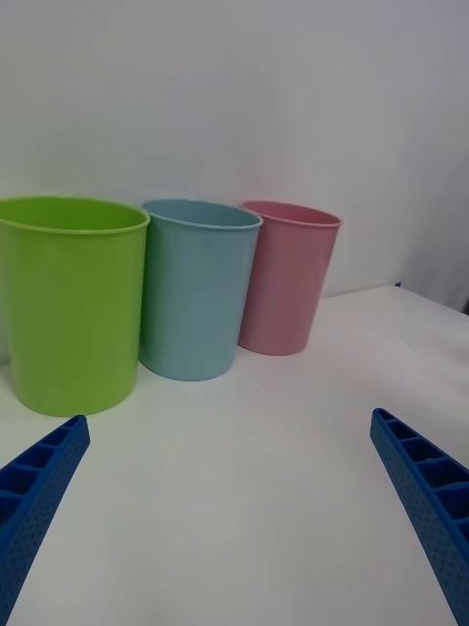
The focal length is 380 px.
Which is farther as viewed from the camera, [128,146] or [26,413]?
[128,146]

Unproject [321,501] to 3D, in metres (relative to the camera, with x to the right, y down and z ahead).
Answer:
(0.089, 0.187, 0.384)

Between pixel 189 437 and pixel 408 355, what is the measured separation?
0.469m

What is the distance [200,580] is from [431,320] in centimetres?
79.9

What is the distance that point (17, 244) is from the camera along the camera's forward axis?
1.171 feet

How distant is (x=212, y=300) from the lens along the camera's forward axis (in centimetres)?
49.2

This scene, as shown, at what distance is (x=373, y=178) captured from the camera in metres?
0.845

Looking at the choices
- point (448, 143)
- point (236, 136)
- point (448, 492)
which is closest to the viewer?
point (448, 492)

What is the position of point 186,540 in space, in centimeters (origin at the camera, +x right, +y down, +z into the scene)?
(-4.0, 19.2, 32.5)

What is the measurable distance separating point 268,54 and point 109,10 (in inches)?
9.46

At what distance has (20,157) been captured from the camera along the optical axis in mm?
444

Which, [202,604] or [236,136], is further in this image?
[236,136]

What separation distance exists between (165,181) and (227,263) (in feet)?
0.589

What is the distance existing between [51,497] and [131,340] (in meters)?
0.350

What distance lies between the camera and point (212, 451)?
42.5 centimetres

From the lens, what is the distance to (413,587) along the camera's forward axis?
1.057ft

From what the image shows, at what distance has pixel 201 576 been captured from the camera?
0.987 ft

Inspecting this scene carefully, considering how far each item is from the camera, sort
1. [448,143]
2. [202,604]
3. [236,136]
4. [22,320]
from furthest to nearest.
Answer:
[448,143] → [236,136] → [22,320] → [202,604]

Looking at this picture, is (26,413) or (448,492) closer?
(448,492)

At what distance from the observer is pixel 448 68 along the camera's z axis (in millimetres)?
828

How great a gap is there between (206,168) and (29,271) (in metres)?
0.327

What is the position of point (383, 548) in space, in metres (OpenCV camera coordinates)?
(0.138, 0.214, 0.349)

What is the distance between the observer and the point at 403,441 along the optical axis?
13.2 cm
